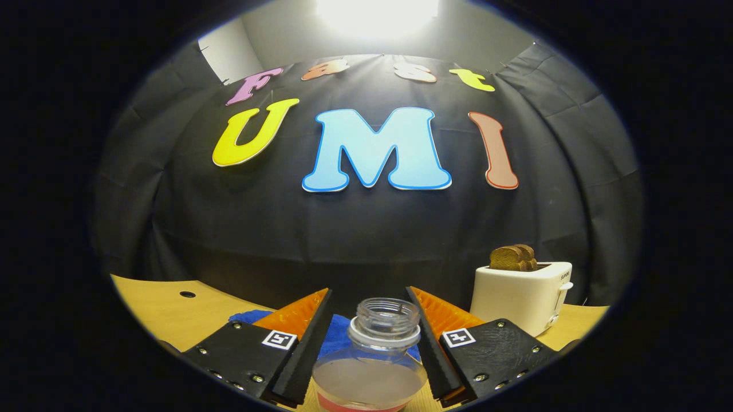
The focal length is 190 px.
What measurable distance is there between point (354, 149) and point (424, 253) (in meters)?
0.329

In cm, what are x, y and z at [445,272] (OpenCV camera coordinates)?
(17.6, 16.2, 37.3)

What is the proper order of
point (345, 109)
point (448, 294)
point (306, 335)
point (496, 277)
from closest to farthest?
point (306, 335), point (496, 277), point (448, 294), point (345, 109)

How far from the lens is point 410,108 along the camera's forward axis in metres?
0.474

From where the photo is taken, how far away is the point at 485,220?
392 millimetres

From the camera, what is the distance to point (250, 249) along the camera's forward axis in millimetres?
393

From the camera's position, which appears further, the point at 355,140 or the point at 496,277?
the point at 355,140

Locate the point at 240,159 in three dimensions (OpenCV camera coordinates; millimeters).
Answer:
(-391, -176, 437)

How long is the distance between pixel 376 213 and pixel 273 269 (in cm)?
29.6

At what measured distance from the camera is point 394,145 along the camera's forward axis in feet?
1.425

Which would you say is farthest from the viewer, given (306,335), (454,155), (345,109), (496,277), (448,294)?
(345,109)

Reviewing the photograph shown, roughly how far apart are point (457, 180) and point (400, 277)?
0.966 feet

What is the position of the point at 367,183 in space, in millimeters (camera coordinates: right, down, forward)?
(-1, -67, 413)

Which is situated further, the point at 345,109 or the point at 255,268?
the point at 345,109

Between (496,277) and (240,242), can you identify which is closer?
(496,277)

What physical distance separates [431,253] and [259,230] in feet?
1.370

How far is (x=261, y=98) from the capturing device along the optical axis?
21.52 inches

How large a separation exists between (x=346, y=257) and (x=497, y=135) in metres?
0.621

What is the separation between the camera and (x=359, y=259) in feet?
1.259

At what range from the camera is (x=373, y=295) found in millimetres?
371

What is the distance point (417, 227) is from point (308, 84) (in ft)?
2.428

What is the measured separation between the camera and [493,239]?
0.382 m

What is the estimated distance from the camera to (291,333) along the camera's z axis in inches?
2.87
